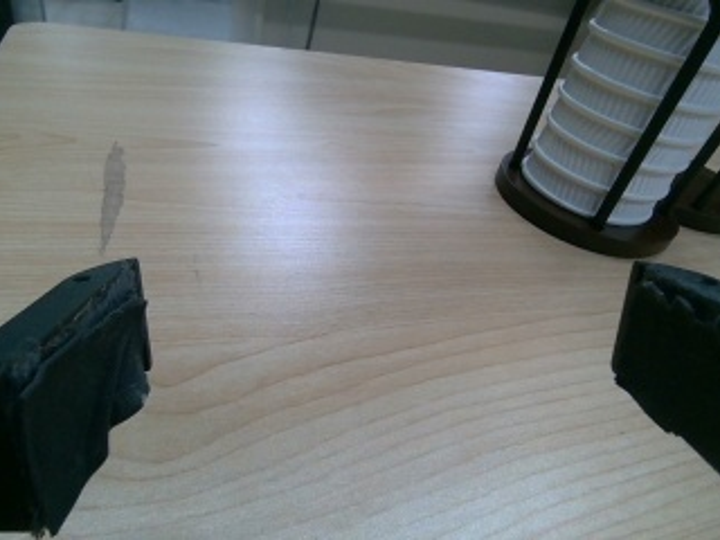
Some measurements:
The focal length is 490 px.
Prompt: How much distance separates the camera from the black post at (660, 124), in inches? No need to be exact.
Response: 9in

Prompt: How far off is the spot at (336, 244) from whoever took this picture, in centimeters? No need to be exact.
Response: 22cm

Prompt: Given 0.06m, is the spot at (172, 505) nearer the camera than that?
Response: No

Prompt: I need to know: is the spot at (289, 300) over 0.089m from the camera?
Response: Yes

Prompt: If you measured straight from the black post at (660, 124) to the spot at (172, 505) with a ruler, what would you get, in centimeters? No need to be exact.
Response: 25cm

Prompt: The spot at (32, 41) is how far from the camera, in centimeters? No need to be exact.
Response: 32cm

